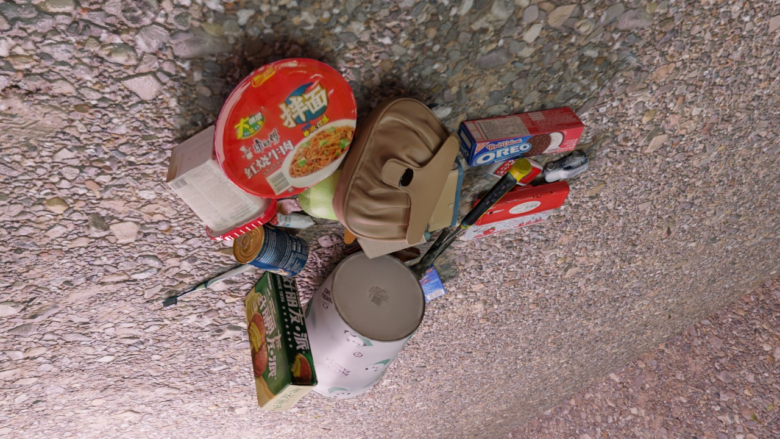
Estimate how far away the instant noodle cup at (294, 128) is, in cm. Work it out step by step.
Edges: (214, 127), (356, 127)
Real span across the line of sight ≈ 18.2 cm
Apparent span = 356 - 214 = 142 px
Focal length ≈ 560 px
Depth = focal length · real span / apparent span = 560 · 18.2 / 142 = 71.8 cm
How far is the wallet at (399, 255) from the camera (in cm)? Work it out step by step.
Edges: (343, 251), (420, 255)
Real span across the line of sight ≈ 15.3 cm
Apparent span = √((420 - 343)² + (255 - 251)²) = 77 px
Depth = focal length · real span / apparent span = 560 · 15.3 / 77 = 111.3 cm
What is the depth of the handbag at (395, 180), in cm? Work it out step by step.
Edges: (423, 103), (365, 238)
Real span across the line of sight ≈ 20.7 cm
Apparent span = √((423 - 365)² + (238 - 103)²) = 147 px
Depth = focal length · real span / apparent span = 560 · 20.7 / 147 = 78.9 cm
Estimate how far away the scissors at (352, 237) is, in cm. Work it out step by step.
Edges: (344, 234), (425, 241)
Real span across the line of sight ≈ 15.8 cm
Apparent span = √((425 - 344)² + (241 - 234)²) = 81 px
Depth = focal length · real span / apparent span = 560 · 15.8 / 81 = 109.2 cm
